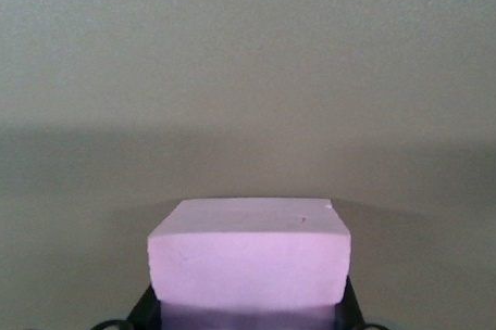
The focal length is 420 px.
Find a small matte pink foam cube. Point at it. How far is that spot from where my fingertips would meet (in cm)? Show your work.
Where the fingertips would meet: at (253, 305), depth ≈ 16.4 cm
Small matte pink foam cube: at (222, 253), depth ≈ 12.2 cm
Forward = object depth - fingertip depth = 12.2 - 16.4 = -4.2 cm
Right of the fingertips ≈ -0.6 cm
Down from the fingertips ≈ -3.1 cm
Distance = √(forward² + right² + down²) = √((-4.2)² + (-0.6)² + (-3.1)²) = 5.3 cm
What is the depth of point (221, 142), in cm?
18.2
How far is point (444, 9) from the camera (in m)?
0.171
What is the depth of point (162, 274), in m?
0.123
